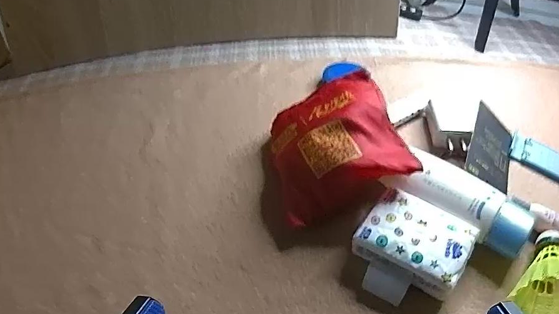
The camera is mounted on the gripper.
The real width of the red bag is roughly 9.0 centimetres.
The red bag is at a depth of 26.7 centimetres.
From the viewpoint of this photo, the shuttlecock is 20.8 centimetres away.
